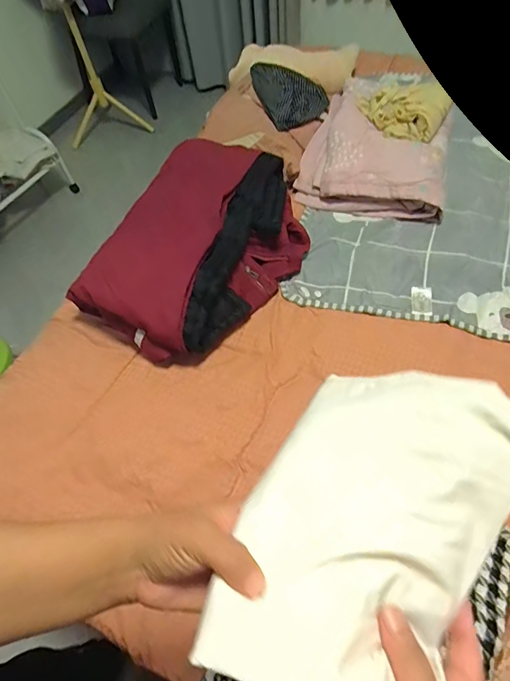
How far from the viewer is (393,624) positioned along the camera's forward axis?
0.25m

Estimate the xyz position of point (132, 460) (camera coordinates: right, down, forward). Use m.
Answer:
(-0.219, 0.215, 0.731)

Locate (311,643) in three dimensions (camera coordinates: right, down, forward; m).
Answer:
(0.032, 0.171, 0.231)

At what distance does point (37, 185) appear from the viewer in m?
1.85

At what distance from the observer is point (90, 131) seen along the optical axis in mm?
2323

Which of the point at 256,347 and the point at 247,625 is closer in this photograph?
the point at 247,625

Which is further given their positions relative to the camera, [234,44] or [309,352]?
[234,44]

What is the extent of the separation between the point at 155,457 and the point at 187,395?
0.13m

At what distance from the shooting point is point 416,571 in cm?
26.7

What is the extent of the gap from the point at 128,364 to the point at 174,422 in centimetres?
17.9

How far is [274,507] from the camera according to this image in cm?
28.8

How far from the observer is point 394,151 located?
100.4 cm

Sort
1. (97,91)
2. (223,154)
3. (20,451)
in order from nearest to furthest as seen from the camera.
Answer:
(20,451) → (223,154) → (97,91)

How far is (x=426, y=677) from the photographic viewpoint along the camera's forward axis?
0.759ft

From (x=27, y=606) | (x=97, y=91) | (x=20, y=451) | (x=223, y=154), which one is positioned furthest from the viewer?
(x=97, y=91)

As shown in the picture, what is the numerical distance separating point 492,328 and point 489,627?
56.9cm

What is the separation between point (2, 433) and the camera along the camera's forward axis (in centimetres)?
77.4

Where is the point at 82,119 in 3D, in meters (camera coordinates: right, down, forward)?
(-0.956, -1.221, 2.253)

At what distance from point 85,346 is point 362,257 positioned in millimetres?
656

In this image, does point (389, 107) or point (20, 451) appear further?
point (389, 107)

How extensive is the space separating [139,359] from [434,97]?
991mm

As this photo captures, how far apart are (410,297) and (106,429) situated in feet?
2.22

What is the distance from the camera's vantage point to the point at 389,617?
0.25 m
